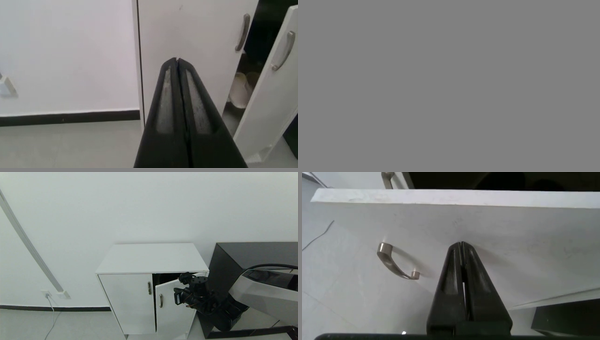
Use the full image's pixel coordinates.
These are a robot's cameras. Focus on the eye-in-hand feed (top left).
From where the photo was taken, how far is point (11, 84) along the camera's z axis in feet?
3.021

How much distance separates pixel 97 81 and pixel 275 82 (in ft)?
2.158

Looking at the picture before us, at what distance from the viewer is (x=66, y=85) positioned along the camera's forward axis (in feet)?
3.094

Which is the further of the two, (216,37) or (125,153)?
(125,153)

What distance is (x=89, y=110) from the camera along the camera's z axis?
3.488 ft

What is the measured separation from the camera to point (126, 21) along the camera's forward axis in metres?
0.742

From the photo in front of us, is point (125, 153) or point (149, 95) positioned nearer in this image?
point (149, 95)

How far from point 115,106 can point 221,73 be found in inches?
23.83

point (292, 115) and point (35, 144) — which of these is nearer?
point (292, 115)

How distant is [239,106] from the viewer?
0.713m

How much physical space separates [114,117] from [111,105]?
6.9 cm

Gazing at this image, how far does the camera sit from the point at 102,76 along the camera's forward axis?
0.916 metres

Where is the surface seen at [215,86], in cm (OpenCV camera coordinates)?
(18.0, 0.8, 59.8)

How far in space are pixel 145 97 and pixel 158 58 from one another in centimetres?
13.1

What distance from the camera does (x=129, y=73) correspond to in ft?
2.988

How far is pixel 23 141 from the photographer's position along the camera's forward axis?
3.429 ft

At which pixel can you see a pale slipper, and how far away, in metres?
[239, 89], 0.771 metres

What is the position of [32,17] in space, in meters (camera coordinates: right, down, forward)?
(-0.375, -0.215, 0.724)
